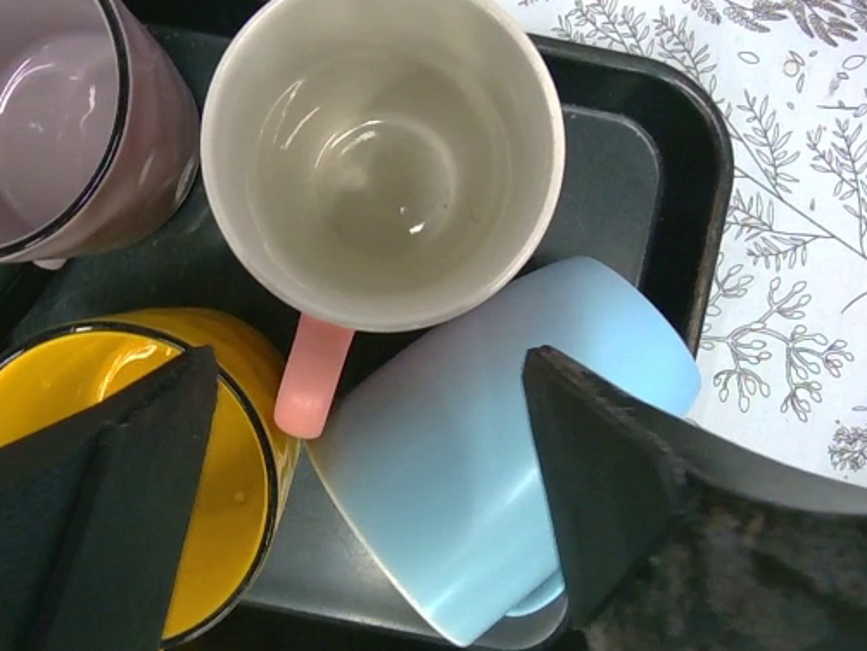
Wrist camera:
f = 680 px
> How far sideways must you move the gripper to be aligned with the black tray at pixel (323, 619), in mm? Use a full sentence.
Compared with the fingertips, the black tray at pixel (323, 619) sits off to the side by 19 millimetres left.
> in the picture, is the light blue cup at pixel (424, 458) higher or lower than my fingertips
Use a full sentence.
In the picture, the light blue cup at pixel (424, 458) appears lower than the fingertips.
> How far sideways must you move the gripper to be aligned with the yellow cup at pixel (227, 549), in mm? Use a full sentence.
Compared with the fingertips, the yellow cup at pixel (227, 549) sits off to the side by 41 millimetres left.
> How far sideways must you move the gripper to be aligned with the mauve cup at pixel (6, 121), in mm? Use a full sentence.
Compared with the fingertips, the mauve cup at pixel (6, 121) sits off to the side by 134 millimetres left.
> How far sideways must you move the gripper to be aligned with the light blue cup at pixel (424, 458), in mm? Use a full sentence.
Compared with the fingertips, the light blue cup at pixel (424, 458) sits off to the side by 14 millimetres right.
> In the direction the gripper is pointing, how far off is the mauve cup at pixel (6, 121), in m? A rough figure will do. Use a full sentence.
In the gripper's forward direction, the gap from the tips to the mauve cup at pixel (6, 121) measures 0.12 metres.
